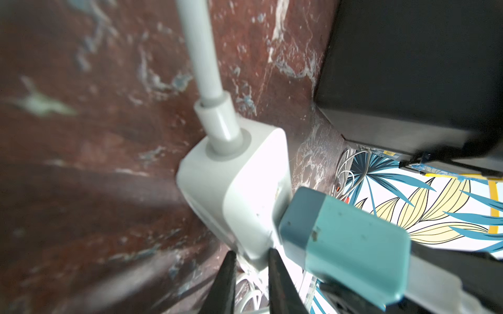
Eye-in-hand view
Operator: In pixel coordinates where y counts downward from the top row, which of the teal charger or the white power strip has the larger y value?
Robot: The teal charger.
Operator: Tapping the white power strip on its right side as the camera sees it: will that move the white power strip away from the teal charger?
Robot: Yes.
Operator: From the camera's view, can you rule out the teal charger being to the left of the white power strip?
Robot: Yes.
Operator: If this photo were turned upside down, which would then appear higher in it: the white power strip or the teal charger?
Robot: The teal charger.
